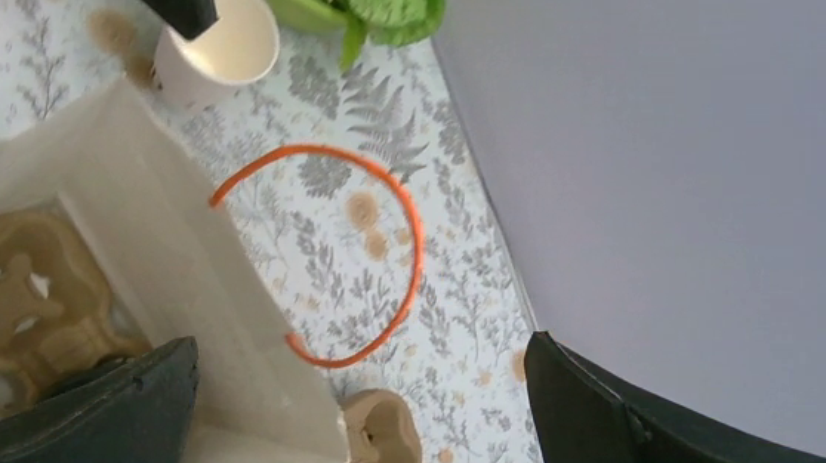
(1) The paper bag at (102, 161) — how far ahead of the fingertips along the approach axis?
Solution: 17.3 centimetres
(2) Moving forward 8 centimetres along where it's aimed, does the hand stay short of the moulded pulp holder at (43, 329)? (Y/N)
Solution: Y
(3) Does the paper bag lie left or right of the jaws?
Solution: Left
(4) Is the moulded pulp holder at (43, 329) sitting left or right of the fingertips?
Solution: Left
